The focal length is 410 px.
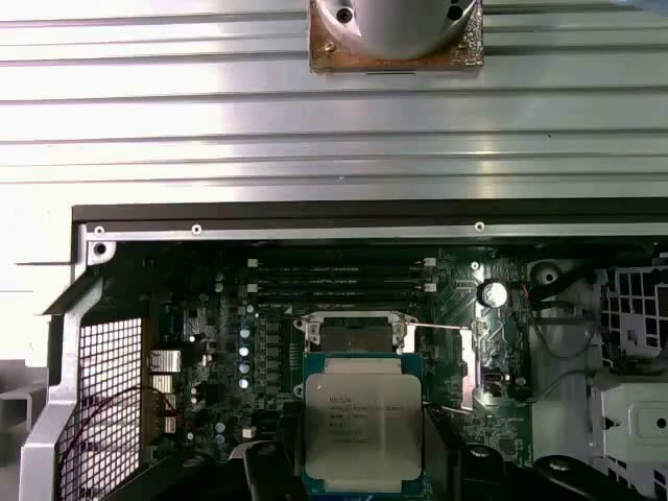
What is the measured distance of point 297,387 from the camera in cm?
34.0

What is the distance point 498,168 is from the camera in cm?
36.7

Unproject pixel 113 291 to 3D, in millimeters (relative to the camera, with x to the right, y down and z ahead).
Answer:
(-129, 21, 238)

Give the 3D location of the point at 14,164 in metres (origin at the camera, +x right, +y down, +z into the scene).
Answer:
(-0.298, -0.085, 0.380)

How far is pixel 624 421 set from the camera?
25.3 cm

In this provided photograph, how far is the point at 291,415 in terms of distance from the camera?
0.145 m

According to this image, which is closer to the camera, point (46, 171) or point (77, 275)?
point (77, 275)

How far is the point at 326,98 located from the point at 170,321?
0.788 ft

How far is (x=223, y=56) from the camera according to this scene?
38.2cm

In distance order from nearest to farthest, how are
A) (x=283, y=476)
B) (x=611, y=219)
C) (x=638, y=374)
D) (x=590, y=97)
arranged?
(x=283, y=476), (x=611, y=219), (x=638, y=374), (x=590, y=97)

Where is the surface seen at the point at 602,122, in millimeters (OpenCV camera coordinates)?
(240, -119, 365)

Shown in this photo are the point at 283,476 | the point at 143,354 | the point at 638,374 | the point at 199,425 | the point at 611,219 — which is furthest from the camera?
the point at 199,425

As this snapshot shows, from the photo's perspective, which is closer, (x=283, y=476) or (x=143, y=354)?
(x=283, y=476)

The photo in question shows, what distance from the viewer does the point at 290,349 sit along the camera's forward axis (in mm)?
343

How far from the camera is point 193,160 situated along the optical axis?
1.234 feet

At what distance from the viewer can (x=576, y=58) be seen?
370mm

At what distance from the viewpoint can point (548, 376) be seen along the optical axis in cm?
34.9

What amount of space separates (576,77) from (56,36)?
0.485 m

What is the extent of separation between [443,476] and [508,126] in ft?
1.104

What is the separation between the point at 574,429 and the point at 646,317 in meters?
0.118

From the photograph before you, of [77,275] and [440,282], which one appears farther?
[440,282]

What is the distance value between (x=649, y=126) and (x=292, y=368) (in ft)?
1.238

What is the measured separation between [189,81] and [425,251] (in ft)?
0.872
